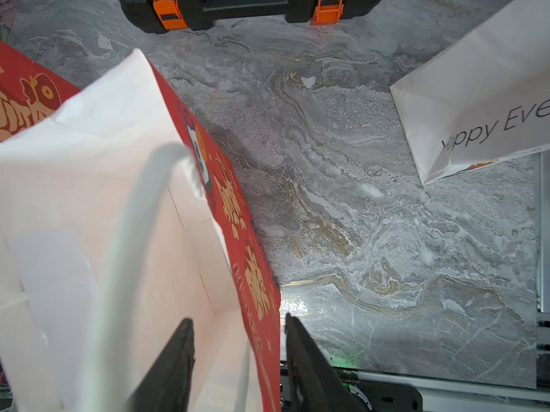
What left/right and up/down correction puts the bag at pixel <489, 105> dead ahead of the jaws in m? A rough figure will do.
0.25 m right; 0.06 m up

Given the gripper's current pointing direction, how far ahead of the fingertips is the bag at pixel <489, 105> in m? A rough figure will do.
0.19 m

